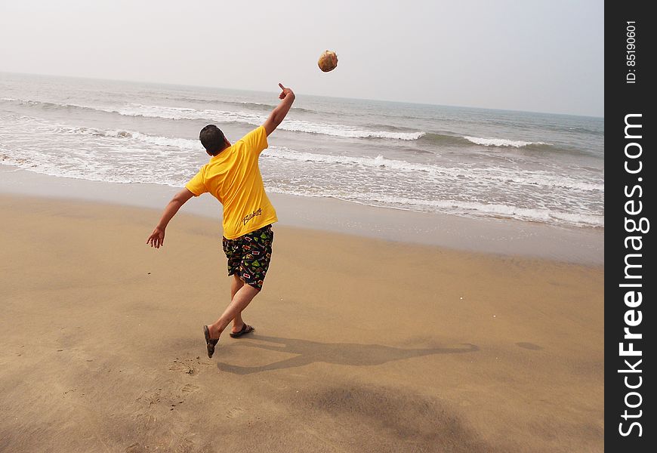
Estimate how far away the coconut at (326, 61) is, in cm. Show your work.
Edges: (327, 50), (327, 72)
True size: about 20.4 cm
Size in the image = 72 - 50 = 22 px
Focal length: about 440 px
Depth = focal length * true size / size in the image = 440 * 20.4 / 22 = 408.0 cm
